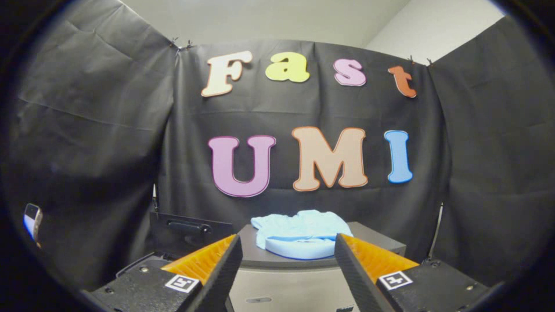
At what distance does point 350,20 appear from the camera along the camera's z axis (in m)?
1.329

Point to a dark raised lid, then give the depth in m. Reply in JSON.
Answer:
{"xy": [186, 231], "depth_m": 0.544}

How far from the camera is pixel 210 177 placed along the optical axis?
0.806m

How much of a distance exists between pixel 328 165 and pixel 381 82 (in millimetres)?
610

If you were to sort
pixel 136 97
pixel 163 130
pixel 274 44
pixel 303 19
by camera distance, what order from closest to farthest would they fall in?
pixel 136 97 → pixel 163 130 → pixel 274 44 → pixel 303 19

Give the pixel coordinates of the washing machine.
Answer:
(288, 301)

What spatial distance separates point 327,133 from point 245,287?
0.706 m

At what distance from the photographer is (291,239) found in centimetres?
34.1

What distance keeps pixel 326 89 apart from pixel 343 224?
69.3cm

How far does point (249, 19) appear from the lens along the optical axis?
1361mm

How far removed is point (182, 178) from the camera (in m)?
0.801

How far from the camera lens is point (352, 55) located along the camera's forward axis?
2.901ft

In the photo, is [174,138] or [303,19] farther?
[303,19]

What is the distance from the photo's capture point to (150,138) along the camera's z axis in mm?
730

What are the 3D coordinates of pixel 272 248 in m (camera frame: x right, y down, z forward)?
(-0.012, 0.196, 0.314)

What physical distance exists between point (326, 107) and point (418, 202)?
690 mm

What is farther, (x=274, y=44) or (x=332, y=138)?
(x=274, y=44)

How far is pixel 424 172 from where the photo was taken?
72.7 cm

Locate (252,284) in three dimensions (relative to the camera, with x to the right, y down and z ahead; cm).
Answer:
(-5.3, 26.9, 27.0)
